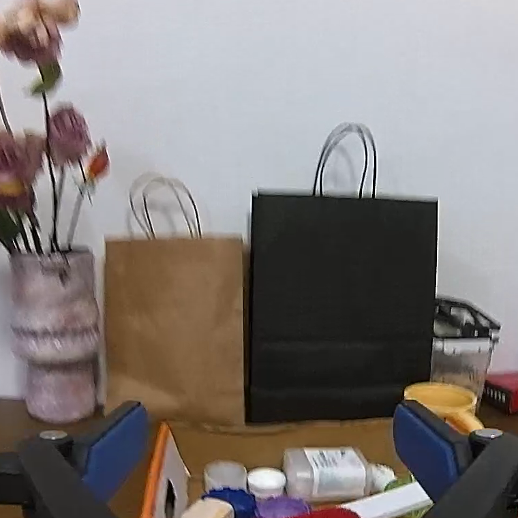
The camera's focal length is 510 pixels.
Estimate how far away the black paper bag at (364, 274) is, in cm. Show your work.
Actual size ~ 25.7 cm
Endpoints: (250, 273), (436, 276)
Apparent size = sqrt((436 - 250)**2 + (276 - 273)**2) = 186 px
Distance = focal length * actual size / apparent size = 510 * 25.7 / 186 = 70.5 cm
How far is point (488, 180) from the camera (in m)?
0.792
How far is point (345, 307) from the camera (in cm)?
68.4
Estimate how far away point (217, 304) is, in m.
0.710
